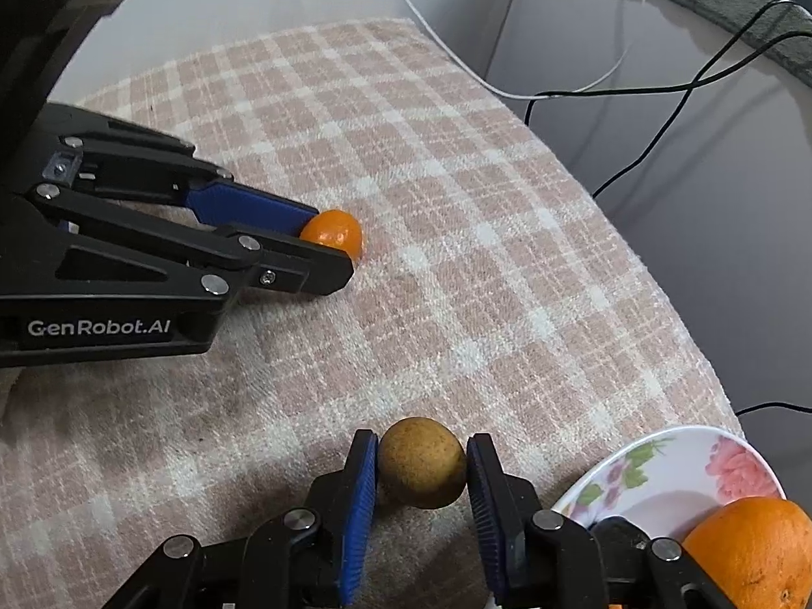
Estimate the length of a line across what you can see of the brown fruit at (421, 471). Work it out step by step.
Real size: about 2.7 cm
Edges: (420, 507), (423, 417)
Size in the image = sqrt((423 - 420)^2 + (507 - 417)^2) = 90 px
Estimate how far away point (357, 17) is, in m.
0.262
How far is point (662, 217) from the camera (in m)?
0.305
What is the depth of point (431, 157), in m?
0.196
